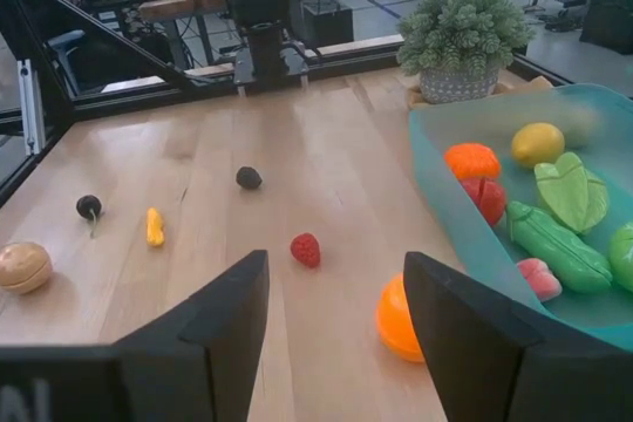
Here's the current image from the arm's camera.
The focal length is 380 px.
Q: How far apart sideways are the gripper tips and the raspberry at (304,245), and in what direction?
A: 1.2 cm left.
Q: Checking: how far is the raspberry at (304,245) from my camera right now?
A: 31.2 cm.
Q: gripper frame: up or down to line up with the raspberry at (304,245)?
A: Down.
